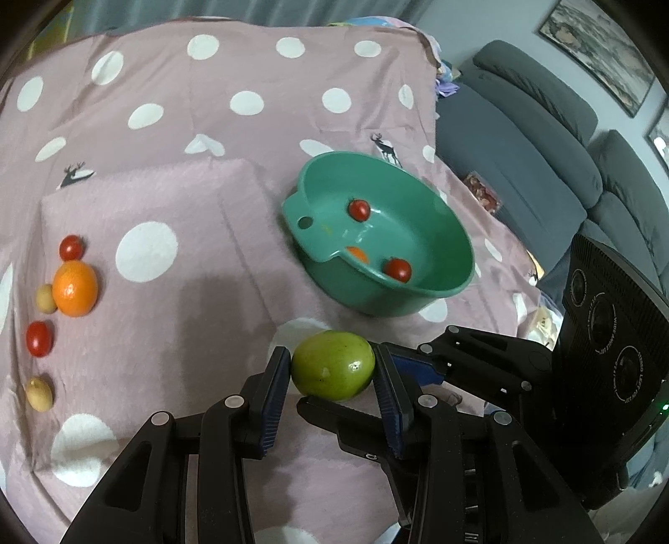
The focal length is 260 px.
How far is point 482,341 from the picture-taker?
0.440 ft

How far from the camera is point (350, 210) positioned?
1.073ft

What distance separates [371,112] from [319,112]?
12.4 cm

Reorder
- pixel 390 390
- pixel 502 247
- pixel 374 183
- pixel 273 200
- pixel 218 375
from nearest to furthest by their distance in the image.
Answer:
pixel 390 390 → pixel 218 375 → pixel 273 200 → pixel 374 183 → pixel 502 247

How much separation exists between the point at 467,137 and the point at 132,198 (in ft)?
2.679

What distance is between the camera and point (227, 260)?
22.2 centimetres

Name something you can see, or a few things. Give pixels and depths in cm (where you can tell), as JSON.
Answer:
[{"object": "grey sofa", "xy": [543, 138]}, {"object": "green bowl", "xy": [443, 234], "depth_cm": 30.8}, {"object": "green apple", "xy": [332, 364], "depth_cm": 10.0}, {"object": "pink polka-dot cloth", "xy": [175, 125], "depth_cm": 30.6}]

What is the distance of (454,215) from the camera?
0.292 meters

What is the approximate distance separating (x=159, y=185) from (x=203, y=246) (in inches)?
3.92

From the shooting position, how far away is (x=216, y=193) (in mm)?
254

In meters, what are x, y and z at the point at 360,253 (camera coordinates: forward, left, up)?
(0.246, -0.027, 0.031)

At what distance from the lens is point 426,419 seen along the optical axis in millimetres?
69

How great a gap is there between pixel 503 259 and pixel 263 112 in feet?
2.153

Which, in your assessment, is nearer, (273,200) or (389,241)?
(273,200)

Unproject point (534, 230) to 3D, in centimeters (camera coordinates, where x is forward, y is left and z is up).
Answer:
(56.5, -58.5, 16.1)

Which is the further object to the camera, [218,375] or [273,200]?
[273,200]

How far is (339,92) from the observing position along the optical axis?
1.532 ft

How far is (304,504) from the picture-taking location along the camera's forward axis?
0.435ft
